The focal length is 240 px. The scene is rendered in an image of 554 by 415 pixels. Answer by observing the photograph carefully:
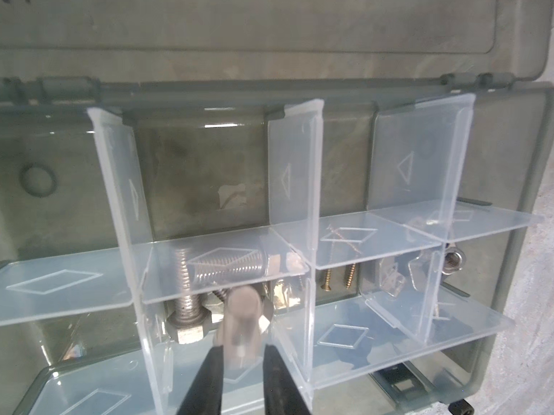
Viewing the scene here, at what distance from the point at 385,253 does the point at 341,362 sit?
0.065m

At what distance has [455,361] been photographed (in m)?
0.211

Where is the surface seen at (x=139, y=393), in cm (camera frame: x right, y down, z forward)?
(-7.1, 9.1, 11.2)

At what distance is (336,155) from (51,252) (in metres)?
0.174

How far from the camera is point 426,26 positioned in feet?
0.554

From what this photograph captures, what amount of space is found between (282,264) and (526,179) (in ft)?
0.515

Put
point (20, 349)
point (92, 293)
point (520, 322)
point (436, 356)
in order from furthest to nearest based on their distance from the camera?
1. point (520, 322)
2. point (436, 356)
3. point (20, 349)
4. point (92, 293)

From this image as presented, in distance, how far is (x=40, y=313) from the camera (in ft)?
0.235

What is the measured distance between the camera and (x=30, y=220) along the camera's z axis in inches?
4.19

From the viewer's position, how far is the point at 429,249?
0.457 ft

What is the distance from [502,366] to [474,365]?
171mm

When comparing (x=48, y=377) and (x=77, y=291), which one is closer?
(x=77, y=291)

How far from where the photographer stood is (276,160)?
134 millimetres

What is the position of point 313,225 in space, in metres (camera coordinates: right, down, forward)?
(0.014, 0.007, 0.101)

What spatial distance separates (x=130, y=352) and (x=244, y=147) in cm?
13.9

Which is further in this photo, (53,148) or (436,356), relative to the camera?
(436,356)

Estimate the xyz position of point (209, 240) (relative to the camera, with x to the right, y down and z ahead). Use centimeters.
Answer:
(-3.9, 1.8, 13.4)

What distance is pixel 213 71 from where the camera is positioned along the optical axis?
4.99 inches

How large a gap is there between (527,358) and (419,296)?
0.306 meters

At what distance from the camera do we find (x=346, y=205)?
0.176 meters

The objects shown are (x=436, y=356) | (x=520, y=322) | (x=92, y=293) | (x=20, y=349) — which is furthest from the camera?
(x=520, y=322)

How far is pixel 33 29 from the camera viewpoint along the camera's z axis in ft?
0.313
